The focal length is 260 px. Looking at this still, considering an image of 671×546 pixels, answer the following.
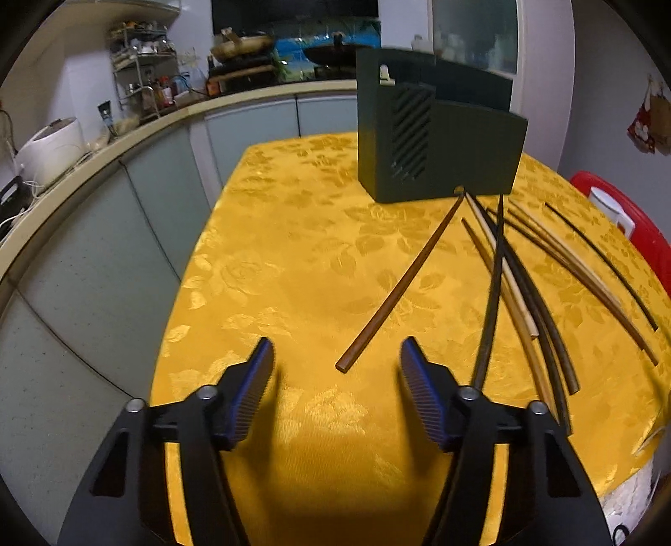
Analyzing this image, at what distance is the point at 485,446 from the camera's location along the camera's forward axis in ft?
0.166

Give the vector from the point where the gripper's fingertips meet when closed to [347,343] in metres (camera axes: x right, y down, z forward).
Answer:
(0.007, 0.004, 0.021)

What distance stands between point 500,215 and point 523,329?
0.147 meters

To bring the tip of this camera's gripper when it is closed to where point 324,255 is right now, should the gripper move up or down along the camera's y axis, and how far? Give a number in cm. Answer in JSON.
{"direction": "up", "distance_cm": 5.4}

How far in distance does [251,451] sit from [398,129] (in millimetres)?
267

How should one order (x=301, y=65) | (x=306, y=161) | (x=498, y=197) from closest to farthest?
1. (x=498, y=197)
2. (x=306, y=161)
3. (x=301, y=65)

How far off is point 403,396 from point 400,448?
0.029 m

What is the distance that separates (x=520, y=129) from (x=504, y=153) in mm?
42

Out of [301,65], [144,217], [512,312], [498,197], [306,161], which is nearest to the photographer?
[512,312]

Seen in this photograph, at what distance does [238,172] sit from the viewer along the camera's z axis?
1.190 ft

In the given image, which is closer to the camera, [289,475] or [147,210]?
[289,475]

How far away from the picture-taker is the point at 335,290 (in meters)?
0.182

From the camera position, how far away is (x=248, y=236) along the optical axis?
235mm

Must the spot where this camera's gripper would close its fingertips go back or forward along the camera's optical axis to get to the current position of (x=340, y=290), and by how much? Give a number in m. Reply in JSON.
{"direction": "forward", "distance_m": 0.052}

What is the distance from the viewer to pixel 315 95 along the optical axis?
0.783 m

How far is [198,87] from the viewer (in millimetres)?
956

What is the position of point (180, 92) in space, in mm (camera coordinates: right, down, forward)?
(-802, -963, 894)

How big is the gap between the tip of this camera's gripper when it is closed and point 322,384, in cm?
2.4

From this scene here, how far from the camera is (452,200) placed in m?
0.269

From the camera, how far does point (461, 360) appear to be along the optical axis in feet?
0.450

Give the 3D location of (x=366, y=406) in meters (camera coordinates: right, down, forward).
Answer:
(0.016, 0.066, 0.124)

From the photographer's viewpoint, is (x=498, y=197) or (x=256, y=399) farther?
(x=498, y=197)

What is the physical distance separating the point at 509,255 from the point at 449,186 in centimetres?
11.4

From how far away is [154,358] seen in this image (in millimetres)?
563

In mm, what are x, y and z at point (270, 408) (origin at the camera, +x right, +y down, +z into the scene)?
(-35, 69, 124)

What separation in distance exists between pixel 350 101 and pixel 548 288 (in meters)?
0.934

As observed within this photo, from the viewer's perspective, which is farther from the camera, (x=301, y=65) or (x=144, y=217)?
(x=301, y=65)
